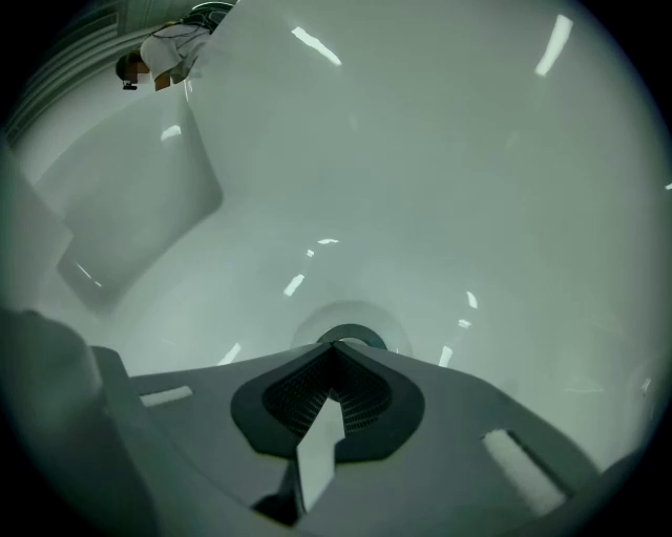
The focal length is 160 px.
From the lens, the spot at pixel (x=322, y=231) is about 321 millimeters away.
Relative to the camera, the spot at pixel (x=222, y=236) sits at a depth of 316 millimeters.
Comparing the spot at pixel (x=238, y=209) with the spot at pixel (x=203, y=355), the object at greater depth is the spot at pixel (x=238, y=209).
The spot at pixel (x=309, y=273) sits 310 millimeters from the camera.
